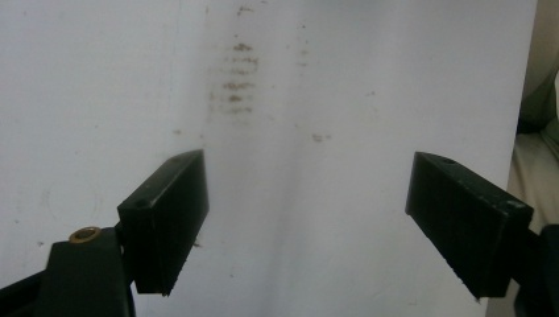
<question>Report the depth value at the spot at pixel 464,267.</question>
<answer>Approximately 0.078 m.</answer>
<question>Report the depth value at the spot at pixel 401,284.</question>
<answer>Approximately 0.245 m.</answer>
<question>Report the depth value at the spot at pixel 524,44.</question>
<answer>Approximately 0.234 m.</answer>
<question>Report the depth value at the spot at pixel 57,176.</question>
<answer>Approximately 0.269 m.</answer>
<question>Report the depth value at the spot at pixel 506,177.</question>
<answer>Approximately 0.237 m.</answer>
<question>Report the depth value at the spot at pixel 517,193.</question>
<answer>Approximately 0.346 m.</answer>
